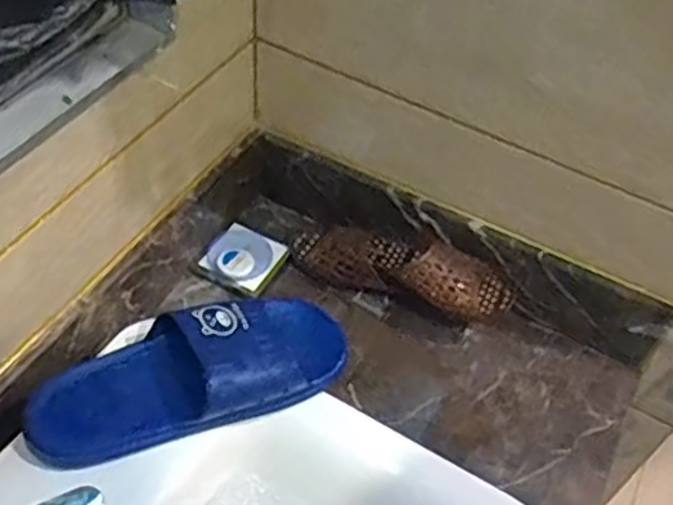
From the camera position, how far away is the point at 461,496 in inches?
25.42

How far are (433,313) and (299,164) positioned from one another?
0.242 m

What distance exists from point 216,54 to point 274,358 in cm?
38.1

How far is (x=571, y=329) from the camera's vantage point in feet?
2.827

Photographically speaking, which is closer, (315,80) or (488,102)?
(488,102)

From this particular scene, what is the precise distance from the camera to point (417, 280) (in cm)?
81.4

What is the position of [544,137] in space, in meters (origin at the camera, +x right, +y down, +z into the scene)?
(0.203, -0.112, 0.729)

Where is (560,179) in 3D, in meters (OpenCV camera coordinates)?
(0.225, -0.073, 0.750)

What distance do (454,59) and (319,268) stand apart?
290 millimetres

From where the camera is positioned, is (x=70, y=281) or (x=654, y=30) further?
(x=70, y=281)

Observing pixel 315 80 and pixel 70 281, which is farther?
pixel 315 80

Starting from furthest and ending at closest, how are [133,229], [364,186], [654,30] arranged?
[364,186], [133,229], [654,30]

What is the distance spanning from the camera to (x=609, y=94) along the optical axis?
662 millimetres

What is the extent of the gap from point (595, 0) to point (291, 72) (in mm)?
345

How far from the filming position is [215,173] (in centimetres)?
85.1

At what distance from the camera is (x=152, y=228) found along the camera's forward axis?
0.795 metres

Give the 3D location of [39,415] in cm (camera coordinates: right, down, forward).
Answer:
(-23.9, 13.1, 61.2)

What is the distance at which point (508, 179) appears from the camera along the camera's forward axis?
785 mm

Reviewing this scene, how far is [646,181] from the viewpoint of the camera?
70.1 cm

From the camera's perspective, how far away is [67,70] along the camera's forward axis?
1.829 feet

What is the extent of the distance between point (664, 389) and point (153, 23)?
698mm

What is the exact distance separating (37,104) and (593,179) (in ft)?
1.646

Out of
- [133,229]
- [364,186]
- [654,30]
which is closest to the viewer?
[654,30]
